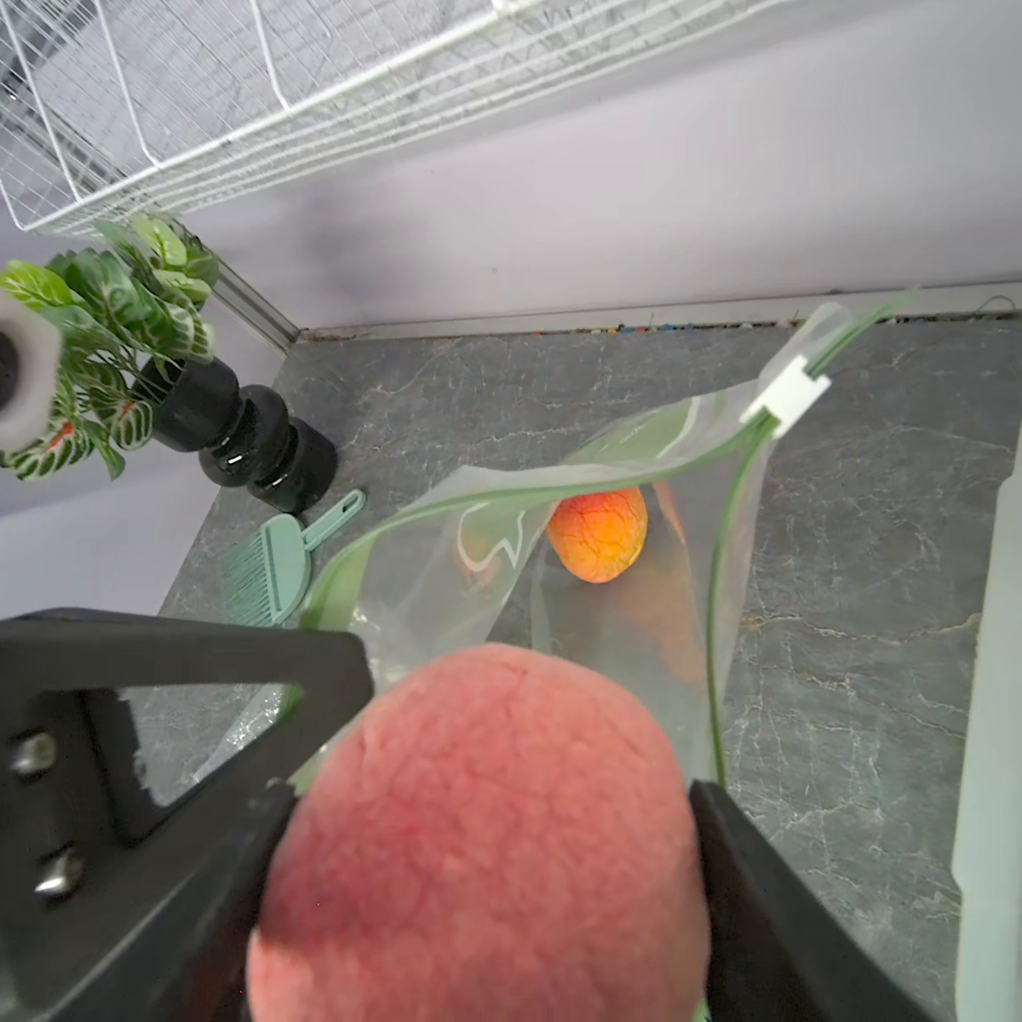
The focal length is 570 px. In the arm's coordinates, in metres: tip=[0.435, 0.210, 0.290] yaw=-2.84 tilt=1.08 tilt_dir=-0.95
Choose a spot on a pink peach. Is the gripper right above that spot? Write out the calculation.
Pink peach: at (479, 884)
Where the gripper would land: (489, 824)
Offset right in the image: about 0.012 m
Offset up in the image: about -0.008 m
Image right, in the arm's axes = (cos(yaw), sin(yaw)) = (cos(-2.84), sin(-2.84)) = (-0.955, -0.297)
Image up, in the arm's axes = (-sin(yaw), cos(yaw)) = (0.297, -0.955)
Move = offset right * image right + offset up * image up = 0.012 * (-0.955, -0.297) + (-0.008) * (0.297, -0.955) = (-0.014, 0.004) m
Goal = tip + move = (0.435, 0.210) + (-0.014, 0.004) = (0.421, 0.214) m
Length of the move = sqrt((-0.014)^2 + 0.004^2) = 0.015 m
Lined up (within 0.02 m)? 0.015 < 0.02, so yes
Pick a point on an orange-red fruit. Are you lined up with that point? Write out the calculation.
Orange-red fruit: at (598, 534)
Where the gripper would land: (489, 824)
Offset right in the image: about -0.042 m (measured parallel to the ground, though from here the point appears right of the landing spot)
Offset up in the image: about 0.149 m
Image right, in the arm's axes = (cos(yaw), sin(yaw)) = (cos(-2.84), sin(-2.84)) = (-0.955, -0.297)
Image up, in the arm's axes = (-sin(yaw), cos(yaw)) = (0.297, -0.955)
Move = offset right * image right + offset up * image up = -0.042 * (-0.955, -0.297) + 0.149 * (0.297, -0.955) = (0.084, -0.130) m
Goal = tip + move = (0.435, 0.210) + (0.084, -0.130) = (0.519, 0.080) m
Length of the move = sqrt(0.084^2 + (-0.130)^2) = 0.155 m
Lined up (within 0.02 m)? 0.155 >= 0.02, so no
